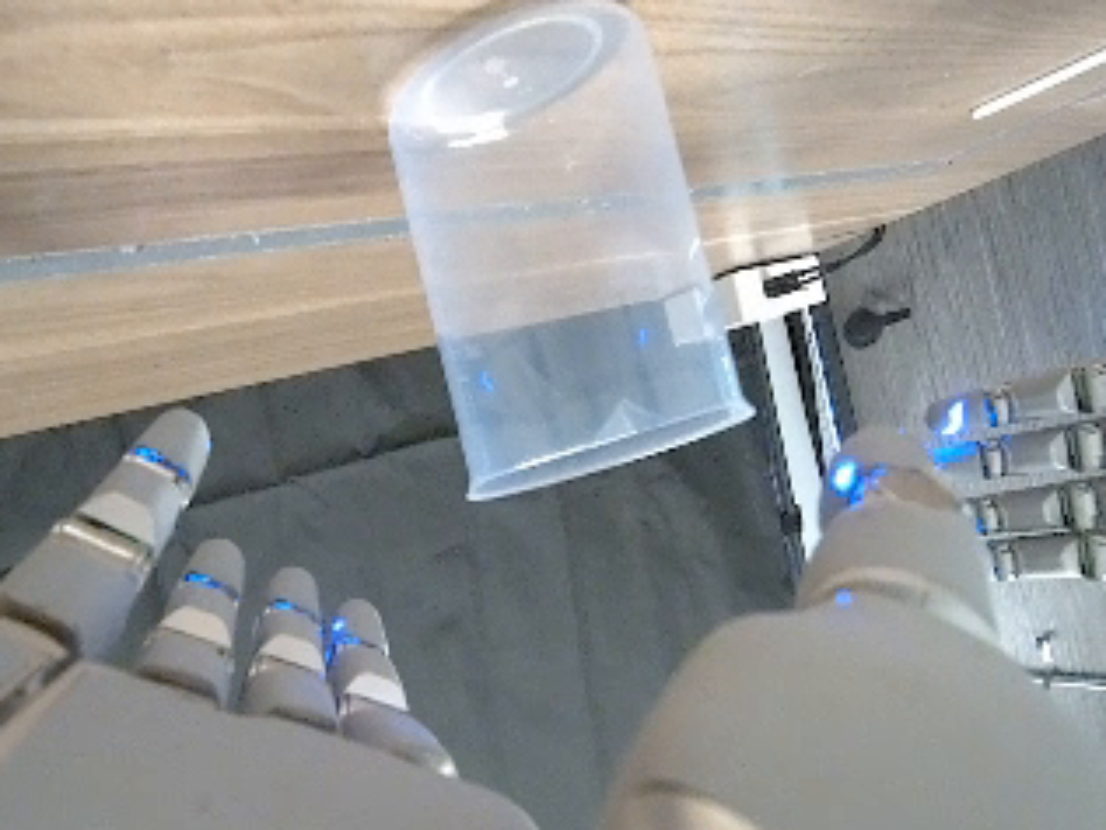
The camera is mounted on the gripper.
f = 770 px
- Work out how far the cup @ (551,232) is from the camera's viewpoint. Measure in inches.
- 7.0 inches
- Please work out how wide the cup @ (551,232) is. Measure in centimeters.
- 6.6 centimeters
